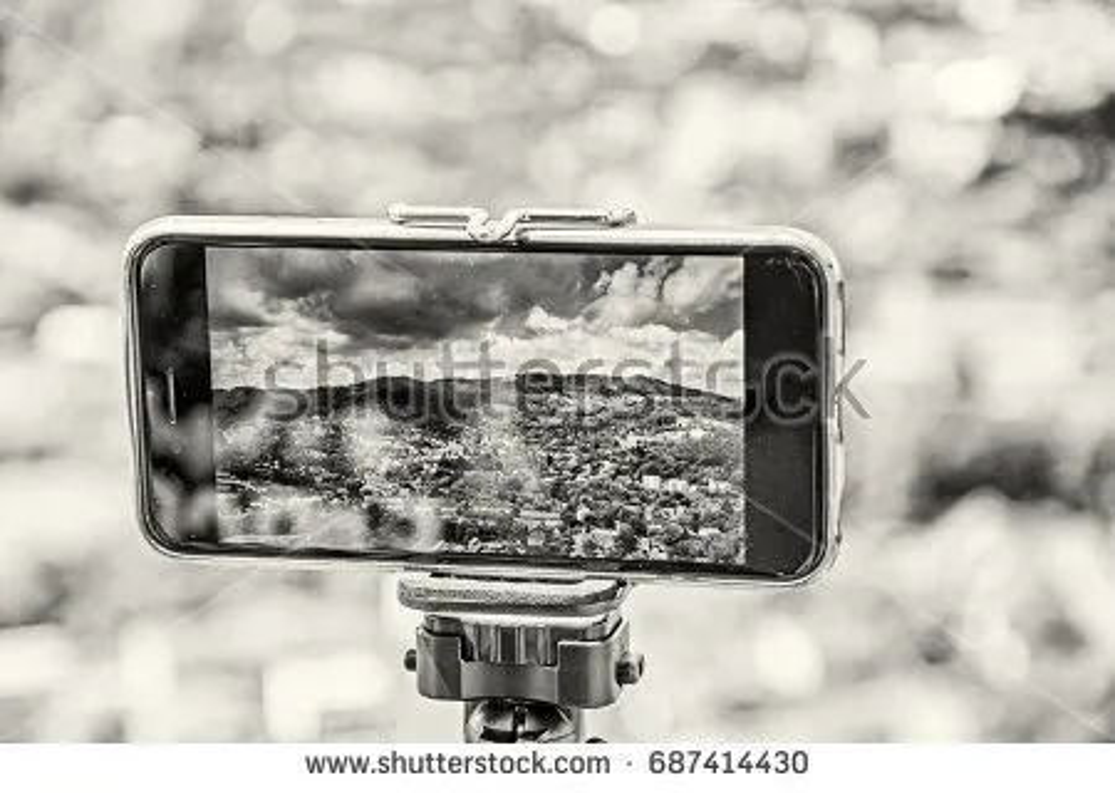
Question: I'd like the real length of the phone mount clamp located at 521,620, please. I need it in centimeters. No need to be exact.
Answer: Approximately 10 cm.

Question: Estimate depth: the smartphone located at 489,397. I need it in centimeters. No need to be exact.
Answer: Approximately 48 cm.

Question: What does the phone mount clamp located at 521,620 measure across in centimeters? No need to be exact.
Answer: Approximately 4 cm.

